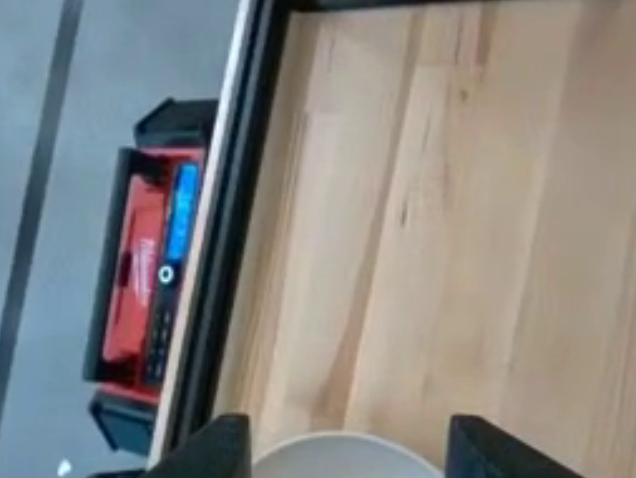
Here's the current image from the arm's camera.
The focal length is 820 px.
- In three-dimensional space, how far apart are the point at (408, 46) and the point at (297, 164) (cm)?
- 9.6 centimetres
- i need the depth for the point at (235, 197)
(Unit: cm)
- 52.0 centimetres
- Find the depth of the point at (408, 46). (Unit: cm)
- 48.9 centimetres
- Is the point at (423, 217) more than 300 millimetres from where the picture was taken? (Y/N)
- Y
